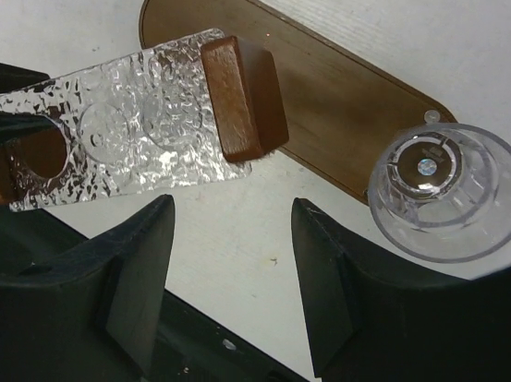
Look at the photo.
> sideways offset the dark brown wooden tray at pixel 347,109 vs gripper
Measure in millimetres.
Right by 93mm.
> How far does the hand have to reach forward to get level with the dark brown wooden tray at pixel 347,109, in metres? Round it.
About 0.14m.
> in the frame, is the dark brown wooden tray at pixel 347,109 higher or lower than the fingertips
Higher.
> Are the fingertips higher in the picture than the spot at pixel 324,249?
Yes.
